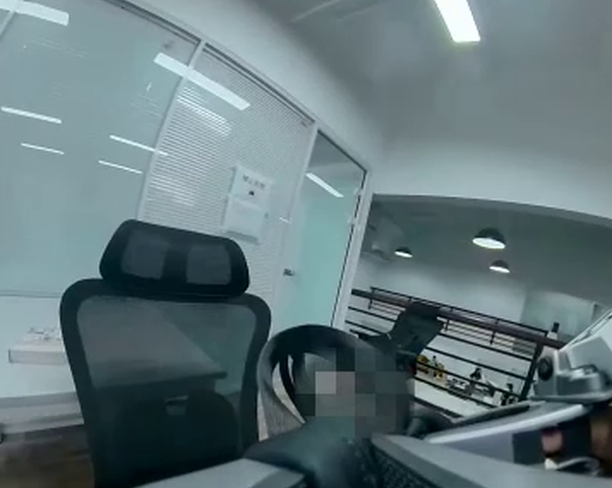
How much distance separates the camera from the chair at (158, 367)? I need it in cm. Estimated at 56.9 cm.
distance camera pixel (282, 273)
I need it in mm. Roughly 2148 mm from the viewpoint.
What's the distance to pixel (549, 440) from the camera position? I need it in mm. Pixel (549, 440) sits about 69 mm away.
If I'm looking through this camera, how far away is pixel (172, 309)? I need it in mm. The camera is 622 mm from pixel (172, 309).
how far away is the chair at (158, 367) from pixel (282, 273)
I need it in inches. Just about 62.6 in.
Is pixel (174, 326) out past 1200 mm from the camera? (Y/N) N
